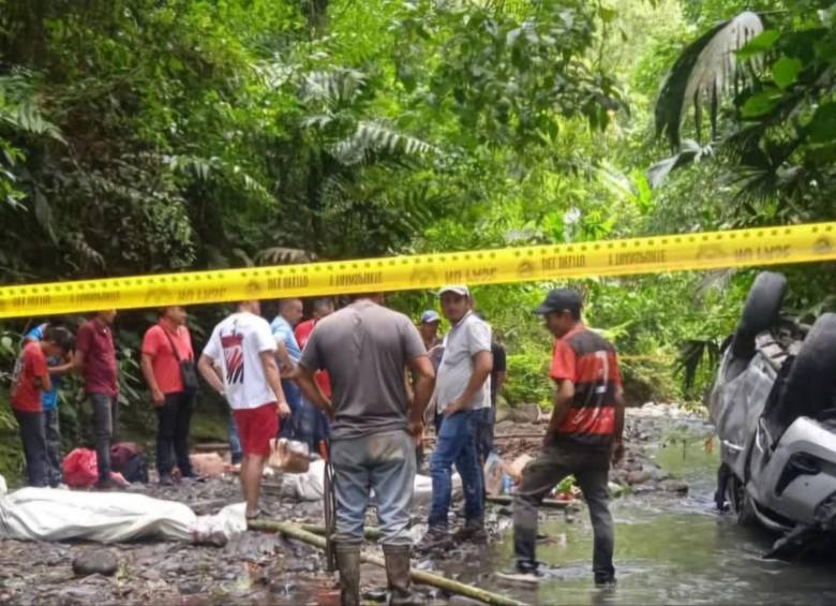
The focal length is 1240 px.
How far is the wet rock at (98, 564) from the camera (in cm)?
739.8
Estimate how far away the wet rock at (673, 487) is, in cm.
1220.3
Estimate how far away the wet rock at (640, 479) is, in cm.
1269.1
